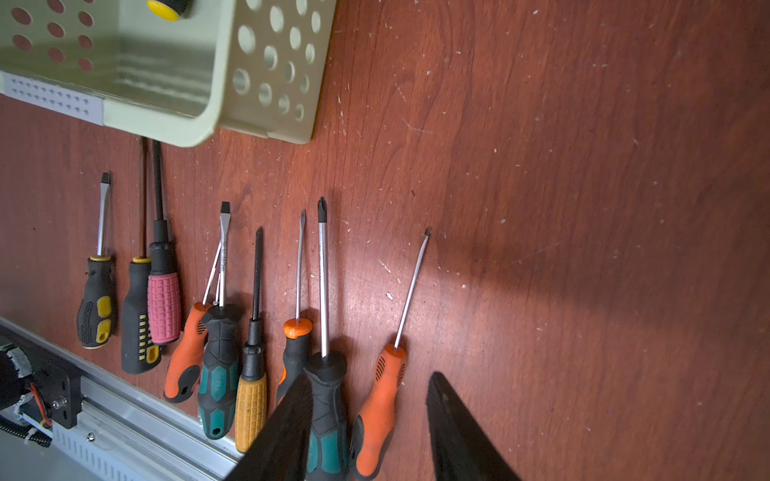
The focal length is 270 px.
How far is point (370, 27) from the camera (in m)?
0.16
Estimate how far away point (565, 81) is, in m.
0.13
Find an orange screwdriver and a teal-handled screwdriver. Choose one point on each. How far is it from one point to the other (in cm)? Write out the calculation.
Orange screwdriver: pixel (183, 373), depth ~ 22.1 cm
Teal-handled screwdriver: pixel (217, 389), depth ~ 20.8 cm
Offset across the image ~ 3.7 cm
Depth offset = 22.1 - 20.8 = 1.3 cm
Total distance = sqrt(offset across the image**2 + depth offset**2) = sqrt(3.7**2 + 1.3**2) = 3.9 cm
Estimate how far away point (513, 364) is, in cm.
15.8
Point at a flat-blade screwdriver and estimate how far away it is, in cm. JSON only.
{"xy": [298, 328], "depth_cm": 18.6}
